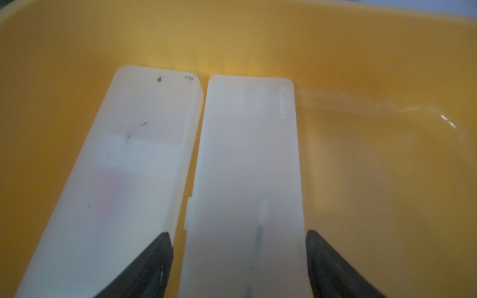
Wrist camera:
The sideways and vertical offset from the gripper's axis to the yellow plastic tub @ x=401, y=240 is 11.9 centimetres to the right and 2.3 centimetres down.
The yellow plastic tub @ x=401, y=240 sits 12.2 centimetres from the gripper's fingertips.
